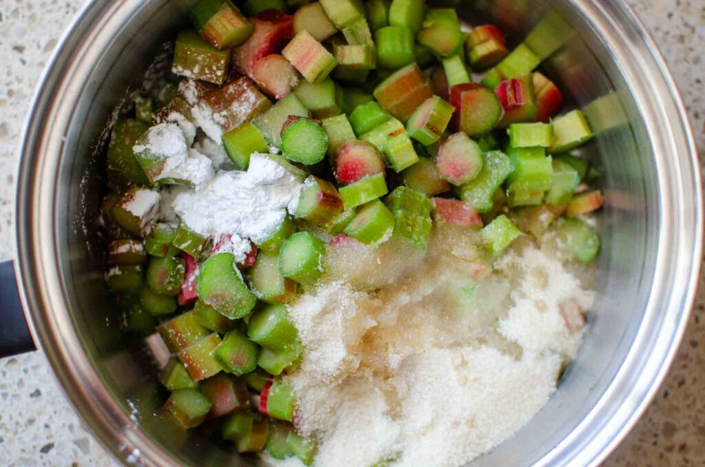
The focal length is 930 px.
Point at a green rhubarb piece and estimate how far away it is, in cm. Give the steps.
Position in the image: (225, 286)
Opposite edges: (208, 258), (242, 316)
Size in the image = sqrt((242 - 208)^2 + (316 - 258)^2) = 67 px
Physical size: about 2.2 cm
Depth = focal length * physical size / size in the image = 930 * 2.2 / 67 = 30.5 cm
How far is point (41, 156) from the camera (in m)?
0.29
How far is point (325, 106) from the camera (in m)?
0.32
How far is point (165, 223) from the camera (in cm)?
32.1
